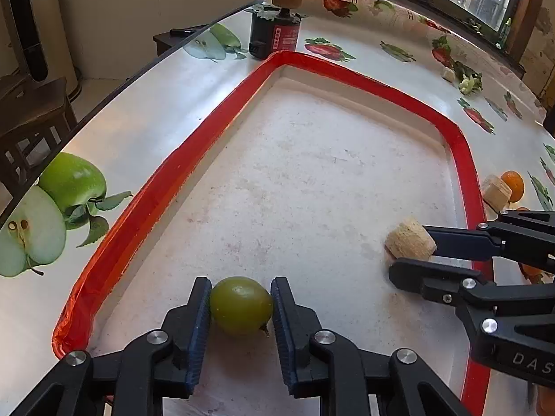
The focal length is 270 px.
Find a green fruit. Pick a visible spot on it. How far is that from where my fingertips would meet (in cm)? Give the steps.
Where the fingertips would meet: pixel (239, 286), depth ~ 13.1 cm
Green fruit: pixel (240, 305), depth ~ 10.5 cm
Forward = object depth - fingertip depth = 10.5 - 13.1 = -2.6 cm
Right of the fingertips ~ 0.0 cm
Down from the fingertips ~ 0.1 cm
Distance = sqrt(forward**2 + right**2 + down**2) = sqrt((-2.6)**2 + 0.0**2 + 0.1**2) = 2.6 cm
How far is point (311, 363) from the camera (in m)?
0.072
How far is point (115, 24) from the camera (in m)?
1.248
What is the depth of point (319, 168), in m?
0.186
